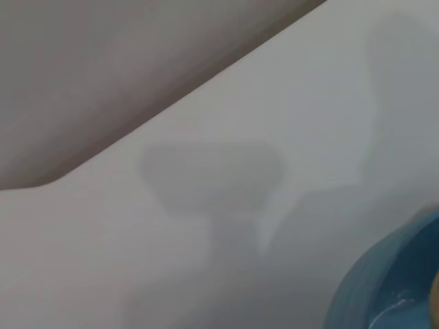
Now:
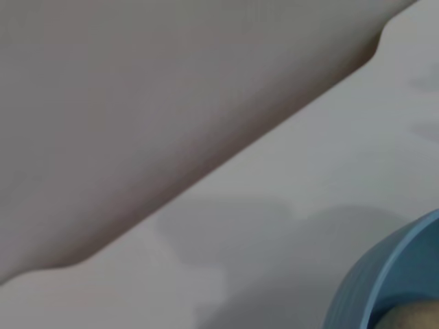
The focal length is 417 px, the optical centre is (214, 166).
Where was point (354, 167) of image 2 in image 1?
[340, 85]
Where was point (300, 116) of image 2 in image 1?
[285, 31]
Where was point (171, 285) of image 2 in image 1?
[147, 203]
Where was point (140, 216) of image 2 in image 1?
[115, 138]
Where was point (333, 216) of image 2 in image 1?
[315, 136]
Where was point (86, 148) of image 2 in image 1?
[50, 51]
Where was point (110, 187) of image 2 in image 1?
[80, 101]
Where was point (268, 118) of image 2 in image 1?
[252, 35]
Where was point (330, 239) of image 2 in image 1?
[312, 158]
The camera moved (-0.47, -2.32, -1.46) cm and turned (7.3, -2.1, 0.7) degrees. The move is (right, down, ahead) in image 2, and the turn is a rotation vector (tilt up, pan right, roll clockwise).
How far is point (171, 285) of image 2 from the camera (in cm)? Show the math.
Same point in image 1: (147, 203)
Lens distortion: small
Corrected for the turn = (147, 203) rotated by (-7.3, 2.1, -0.7) degrees = (162, 258)
Parallax in y = 258 - 285 = -27 px
Pixels from centre = 258 - 166 = 92 px
Depth = (focal length * move down - pixels from centre * move ahead) / parallax = (417 * (-2.32) - 92 * (-1.46)) / (-27) = (-967.44 - (-134.32)) / (-27) = -833.12 / (-27) = 30.9 cm
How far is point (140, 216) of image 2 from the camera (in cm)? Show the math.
Same point in image 1: (115, 138)
Lens distortion: small
Corrected for the turn = (115, 138) rotated by (-7.3, 2.1, -0.7) degrees = (131, 192)
Parallax in y = 192 - 216 = -24 px
Pixels from centre = 192 - 166 = 26 px
Depth = (focal length * move down - pixels from centre * move ahead) / parallax = (417 * (-2.32) - 26 * (-1.46)) / (-24) = (-967.44 - (-37.96)) / (-24) = -929.48 / (-24) = 38.7 cm
